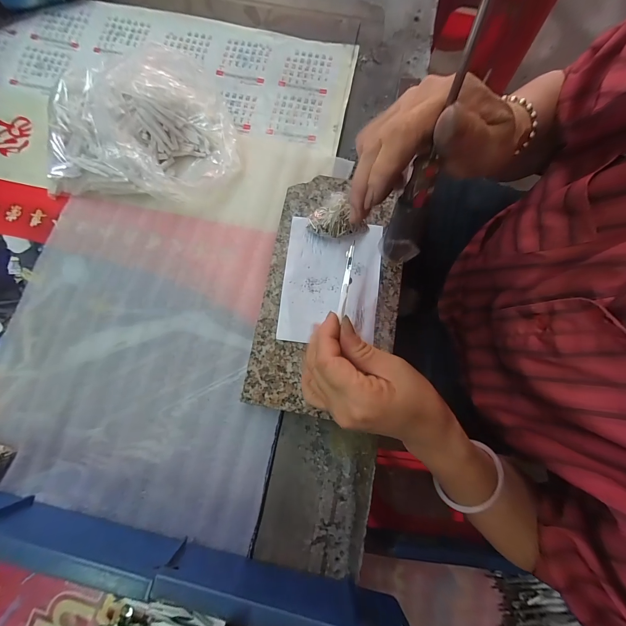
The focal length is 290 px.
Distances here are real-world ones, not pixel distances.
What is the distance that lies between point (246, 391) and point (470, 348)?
276 mm

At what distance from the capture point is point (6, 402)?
0.294m

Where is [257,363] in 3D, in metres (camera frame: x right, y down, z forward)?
(-0.052, 0.048, 0.276)

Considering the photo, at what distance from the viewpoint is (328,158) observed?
13.67 inches

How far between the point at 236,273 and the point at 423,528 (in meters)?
0.460

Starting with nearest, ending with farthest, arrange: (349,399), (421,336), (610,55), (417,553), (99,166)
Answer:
(349,399) → (610,55) → (99,166) → (417,553) → (421,336)

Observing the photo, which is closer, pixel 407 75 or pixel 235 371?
pixel 235 371

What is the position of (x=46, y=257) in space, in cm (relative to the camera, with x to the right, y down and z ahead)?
(-29.6, -6.1, 32.5)

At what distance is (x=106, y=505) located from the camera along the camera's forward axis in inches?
10.97

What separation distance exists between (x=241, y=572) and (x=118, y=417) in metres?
0.181

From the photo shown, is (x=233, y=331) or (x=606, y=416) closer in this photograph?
(x=606, y=416)

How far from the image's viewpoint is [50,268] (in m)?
0.321

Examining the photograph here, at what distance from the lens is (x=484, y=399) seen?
13.24 inches

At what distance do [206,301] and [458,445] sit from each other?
0.268m

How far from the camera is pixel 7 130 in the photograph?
1.163 feet

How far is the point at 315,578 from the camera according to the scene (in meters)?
0.258

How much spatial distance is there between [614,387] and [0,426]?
53.4 centimetres

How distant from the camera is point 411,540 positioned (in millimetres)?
391

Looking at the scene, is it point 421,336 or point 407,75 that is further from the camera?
point 421,336

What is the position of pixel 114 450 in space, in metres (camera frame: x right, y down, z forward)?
(-0.195, 0.135, 0.288)

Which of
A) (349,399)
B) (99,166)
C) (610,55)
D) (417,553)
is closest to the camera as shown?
(349,399)

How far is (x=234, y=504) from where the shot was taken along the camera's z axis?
0.278 meters

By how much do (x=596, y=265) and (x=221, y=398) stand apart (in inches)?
13.27
